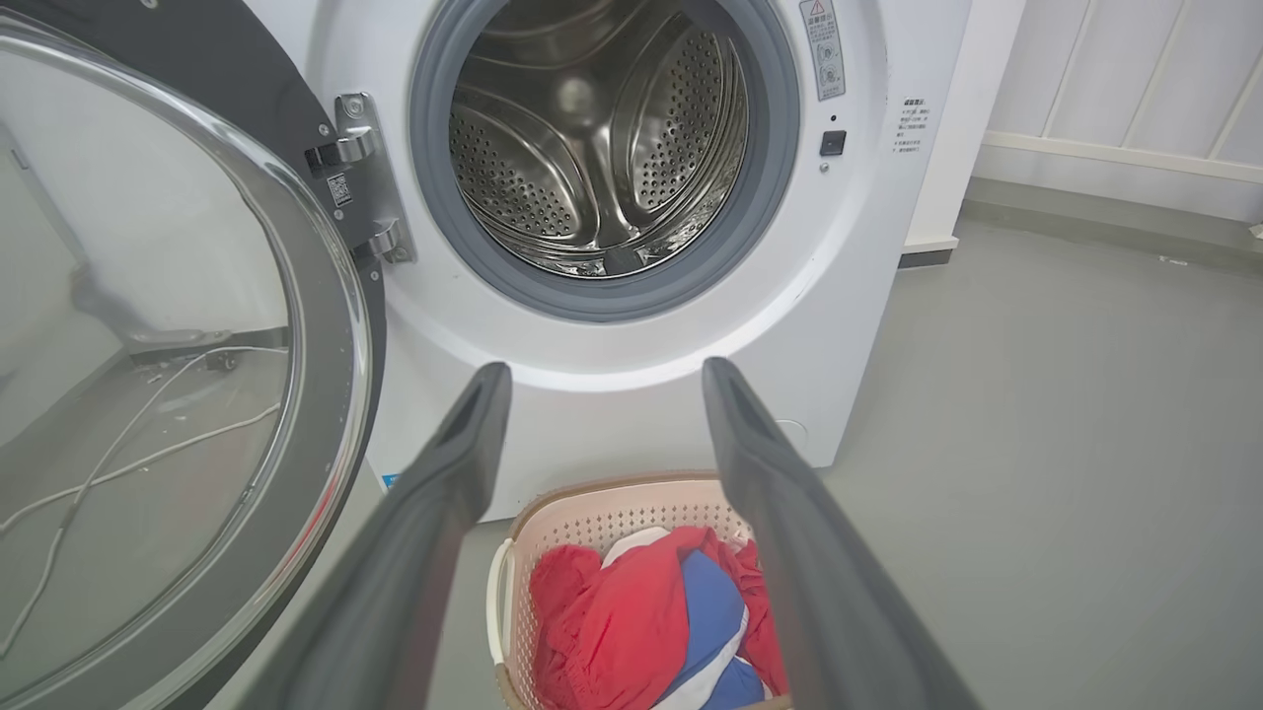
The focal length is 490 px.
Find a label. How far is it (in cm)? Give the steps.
Location: (914, 111)
Edge pixels: (906, 152), (918, 98)
Span in pixels = sqrt((918 - 906)^2 + (152 - 98)^2) = 55 px
Actual span: about 4.7 cm
Depth = focal length * actual span / span in pixels = 490 * 4.7 / 55 = 41.9 cm
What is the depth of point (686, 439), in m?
0.616
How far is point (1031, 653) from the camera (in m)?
0.510
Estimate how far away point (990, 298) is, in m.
1.124
